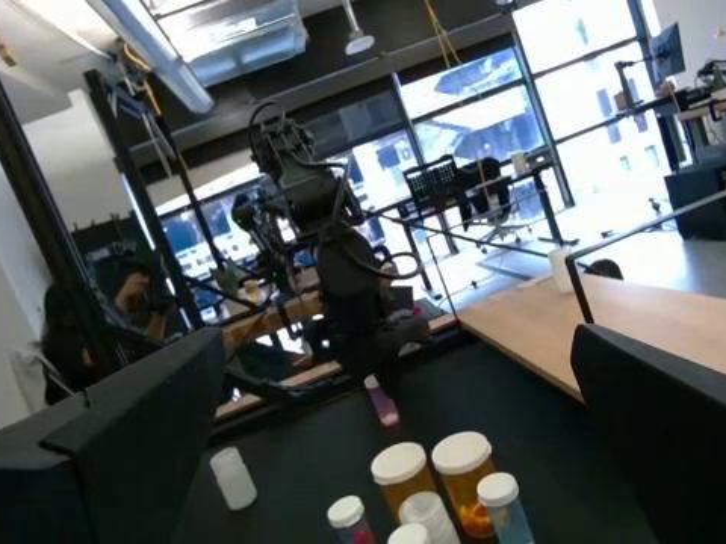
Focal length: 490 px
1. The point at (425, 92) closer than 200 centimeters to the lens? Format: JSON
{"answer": false}
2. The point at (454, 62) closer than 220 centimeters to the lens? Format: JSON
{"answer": false}
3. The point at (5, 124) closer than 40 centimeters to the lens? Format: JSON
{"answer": false}
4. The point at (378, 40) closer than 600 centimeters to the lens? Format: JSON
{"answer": true}
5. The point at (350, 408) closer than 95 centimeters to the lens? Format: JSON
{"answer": true}
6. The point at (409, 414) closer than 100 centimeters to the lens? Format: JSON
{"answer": true}
